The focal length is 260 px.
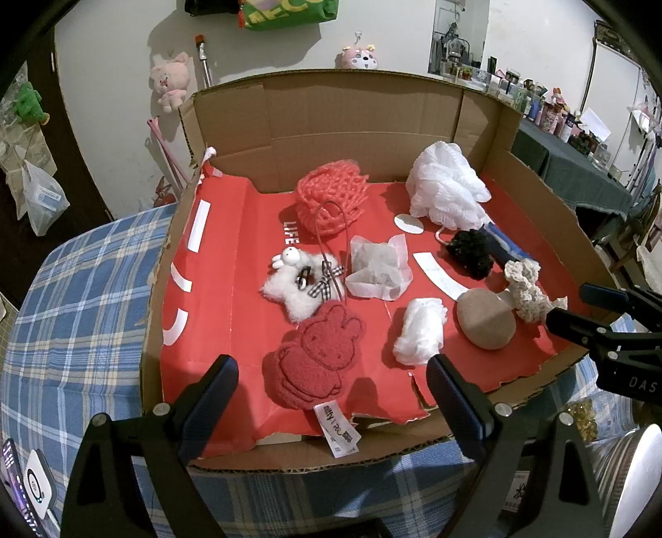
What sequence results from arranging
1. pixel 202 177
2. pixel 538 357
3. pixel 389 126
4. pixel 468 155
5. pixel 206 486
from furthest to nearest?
pixel 468 155, pixel 389 126, pixel 202 177, pixel 538 357, pixel 206 486

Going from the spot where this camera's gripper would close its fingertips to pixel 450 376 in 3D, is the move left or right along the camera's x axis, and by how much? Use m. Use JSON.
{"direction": "right", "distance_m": 0.047}

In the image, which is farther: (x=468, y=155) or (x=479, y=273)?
(x=468, y=155)

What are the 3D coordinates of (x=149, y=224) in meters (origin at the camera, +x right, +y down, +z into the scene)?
(-0.232, -0.081, 0.254)

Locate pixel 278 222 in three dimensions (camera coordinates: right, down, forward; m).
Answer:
(-0.053, -0.066, 0.245)

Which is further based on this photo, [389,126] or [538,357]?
[389,126]

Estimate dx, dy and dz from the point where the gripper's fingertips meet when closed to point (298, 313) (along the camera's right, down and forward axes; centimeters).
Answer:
(-2.3, -1.6, 4.5)

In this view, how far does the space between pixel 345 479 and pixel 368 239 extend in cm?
19.5

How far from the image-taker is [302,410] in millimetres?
143

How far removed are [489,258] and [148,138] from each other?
4.444 ft

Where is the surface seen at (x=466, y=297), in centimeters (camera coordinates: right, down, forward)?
(11.0, 0.8, 18.7)

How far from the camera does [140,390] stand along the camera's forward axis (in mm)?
88

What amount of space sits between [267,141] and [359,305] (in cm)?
18.6

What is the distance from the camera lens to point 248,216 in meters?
0.23

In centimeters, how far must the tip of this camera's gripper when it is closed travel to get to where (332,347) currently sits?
0.9

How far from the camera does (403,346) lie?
0.15 metres

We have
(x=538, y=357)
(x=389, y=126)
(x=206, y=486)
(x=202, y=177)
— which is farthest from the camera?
(x=389, y=126)

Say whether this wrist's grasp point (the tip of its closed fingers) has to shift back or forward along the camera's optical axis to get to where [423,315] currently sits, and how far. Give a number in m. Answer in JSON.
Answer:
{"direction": "forward", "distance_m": 0.028}

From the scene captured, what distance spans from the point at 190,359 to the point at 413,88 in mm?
308

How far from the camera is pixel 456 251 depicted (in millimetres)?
206

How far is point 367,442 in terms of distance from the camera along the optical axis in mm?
116

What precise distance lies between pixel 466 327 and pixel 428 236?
0.347ft

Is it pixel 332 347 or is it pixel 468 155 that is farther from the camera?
pixel 468 155

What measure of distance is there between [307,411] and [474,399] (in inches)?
4.02

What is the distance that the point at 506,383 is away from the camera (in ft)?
0.47

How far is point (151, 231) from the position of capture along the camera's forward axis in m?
0.24

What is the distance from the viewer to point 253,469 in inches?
3.67
